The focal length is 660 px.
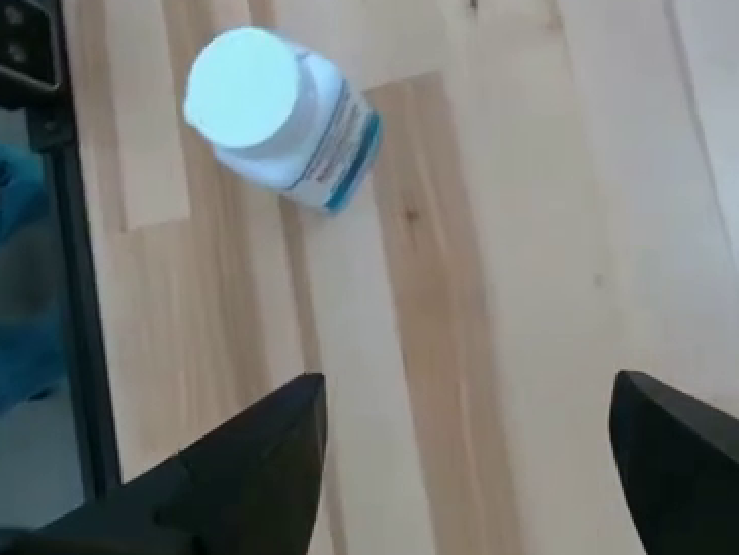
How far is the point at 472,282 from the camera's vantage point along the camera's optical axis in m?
0.269

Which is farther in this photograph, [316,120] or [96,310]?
[96,310]

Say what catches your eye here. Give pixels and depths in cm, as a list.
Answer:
- blue-banded label [341,154]: 25.3 cm

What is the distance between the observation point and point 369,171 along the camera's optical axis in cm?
28.6

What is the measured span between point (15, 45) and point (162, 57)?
2.42 inches

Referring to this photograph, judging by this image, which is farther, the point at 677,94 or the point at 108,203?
the point at 108,203

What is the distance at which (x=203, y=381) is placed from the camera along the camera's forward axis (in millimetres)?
301

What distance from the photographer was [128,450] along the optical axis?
0.309 m

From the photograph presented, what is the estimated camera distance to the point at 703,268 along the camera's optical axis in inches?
9.59

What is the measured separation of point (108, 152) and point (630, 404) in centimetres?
29.2

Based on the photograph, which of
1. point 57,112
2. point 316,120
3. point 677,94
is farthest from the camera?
point 57,112

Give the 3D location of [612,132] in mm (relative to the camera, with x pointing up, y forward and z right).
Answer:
(58, 257, 97)

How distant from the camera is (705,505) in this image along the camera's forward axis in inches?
2.95

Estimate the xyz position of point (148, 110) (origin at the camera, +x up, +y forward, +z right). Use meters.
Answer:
(0.079, 0.320, -0.104)

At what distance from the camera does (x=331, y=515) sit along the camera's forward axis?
27.9cm

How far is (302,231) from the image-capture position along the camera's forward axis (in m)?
0.292

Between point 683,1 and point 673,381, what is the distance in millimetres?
150

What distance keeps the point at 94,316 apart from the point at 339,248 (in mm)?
126
